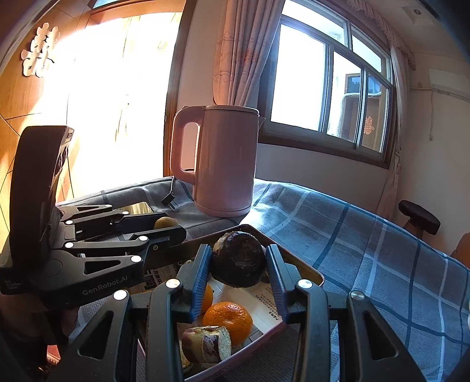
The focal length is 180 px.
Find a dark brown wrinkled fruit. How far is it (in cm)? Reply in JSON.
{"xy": [238, 260], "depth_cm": 11.1}
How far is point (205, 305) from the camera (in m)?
0.164
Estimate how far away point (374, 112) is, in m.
1.415
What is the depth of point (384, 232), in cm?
28.4
